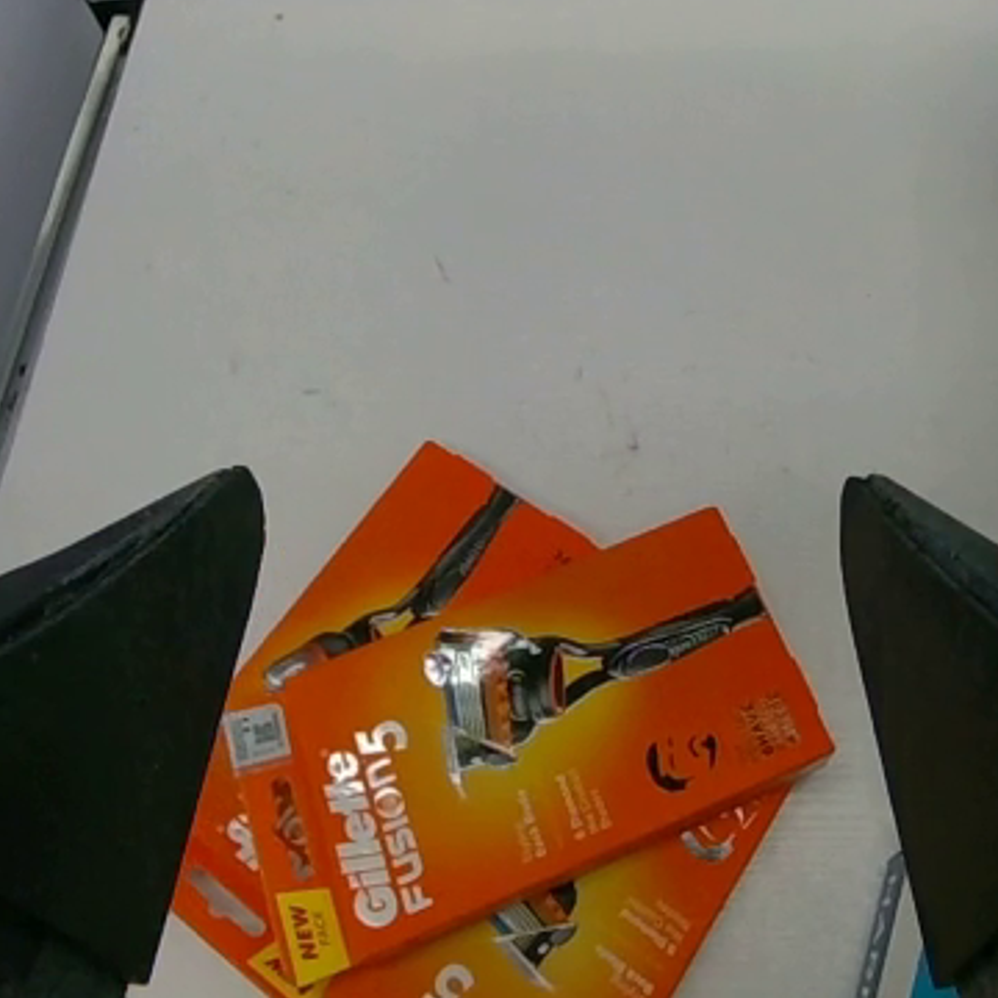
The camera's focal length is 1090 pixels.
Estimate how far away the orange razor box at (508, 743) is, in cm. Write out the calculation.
True span ≈ 19.6 cm
Edges: (260, 860), (770, 621)
Span in pixels = sqrt((770 - 260)^2 + (860 - 621)^2) = 563 px
Depth = focal length * true span / span in pixels = 1090 * 19.6 / 563 = 37.9 cm
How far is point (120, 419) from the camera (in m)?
0.504
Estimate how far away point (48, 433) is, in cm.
50.3
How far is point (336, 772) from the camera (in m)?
0.380
